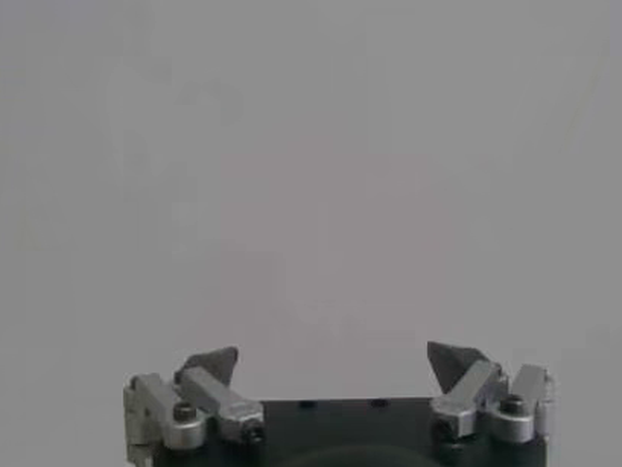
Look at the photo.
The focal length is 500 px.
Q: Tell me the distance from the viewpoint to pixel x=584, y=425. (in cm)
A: 37.0 cm or so.
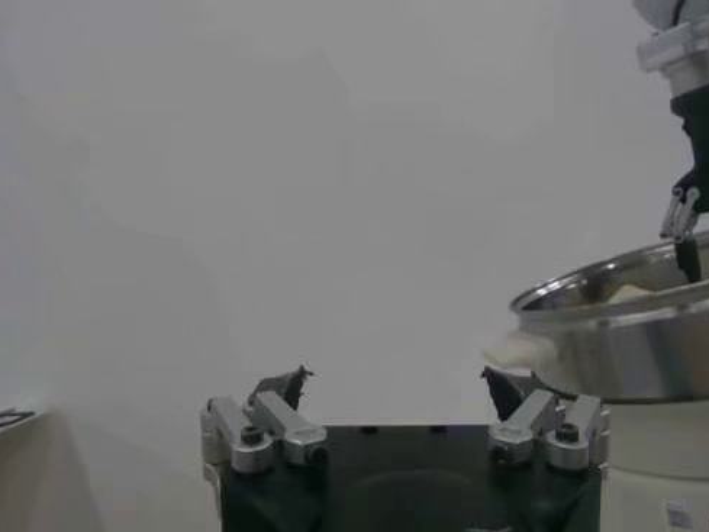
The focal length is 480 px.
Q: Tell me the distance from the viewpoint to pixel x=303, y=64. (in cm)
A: 69.9 cm or so.
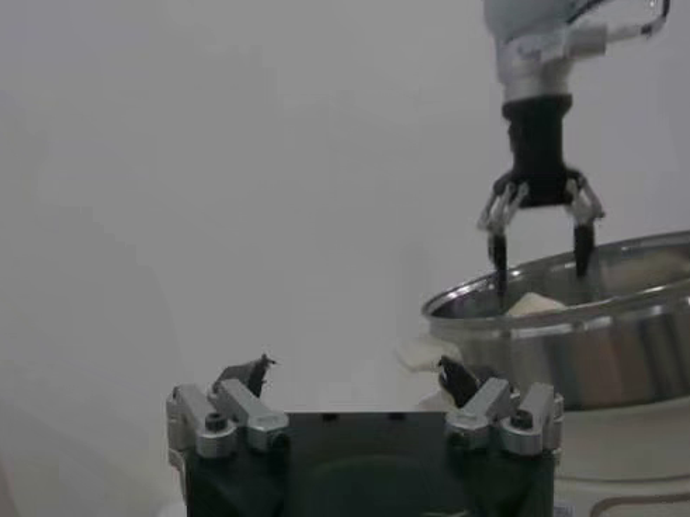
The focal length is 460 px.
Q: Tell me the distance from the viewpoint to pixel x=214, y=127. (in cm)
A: 67.6 cm or so.
